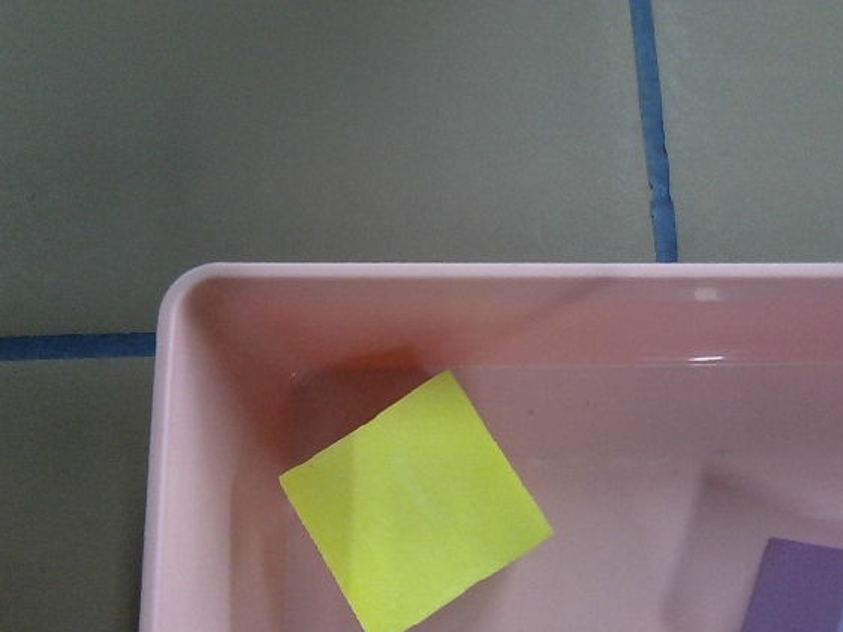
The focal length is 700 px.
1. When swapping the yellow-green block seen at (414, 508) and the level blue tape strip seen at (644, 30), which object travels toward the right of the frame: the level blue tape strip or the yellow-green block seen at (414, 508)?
The yellow-green block
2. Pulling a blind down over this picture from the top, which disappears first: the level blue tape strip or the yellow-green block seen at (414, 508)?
The level blue tape strip
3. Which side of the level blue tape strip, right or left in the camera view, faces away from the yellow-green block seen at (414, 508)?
Right
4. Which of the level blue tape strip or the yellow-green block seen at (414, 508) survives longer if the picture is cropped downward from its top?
The yellow-green block
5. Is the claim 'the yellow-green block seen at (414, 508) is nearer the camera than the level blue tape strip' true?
Yes
